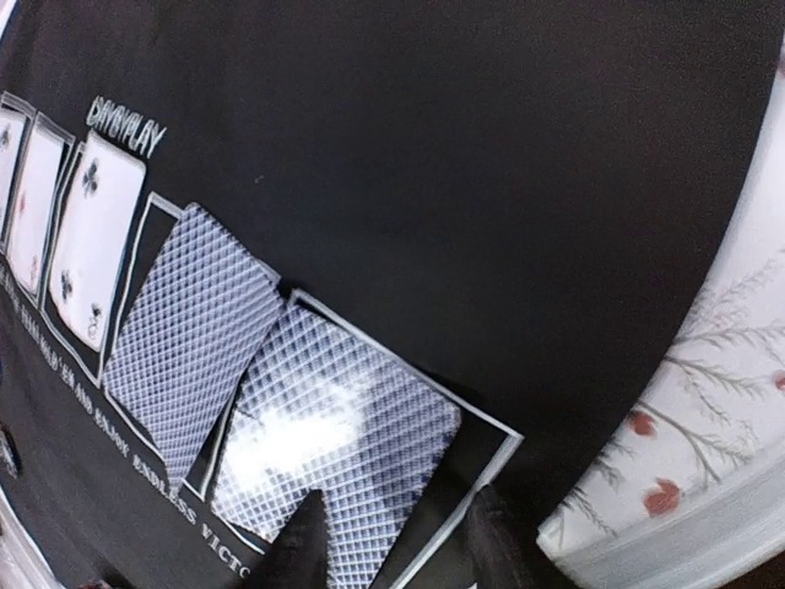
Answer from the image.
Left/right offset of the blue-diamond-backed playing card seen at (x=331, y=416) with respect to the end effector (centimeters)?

Left by 1.9 centimeters.

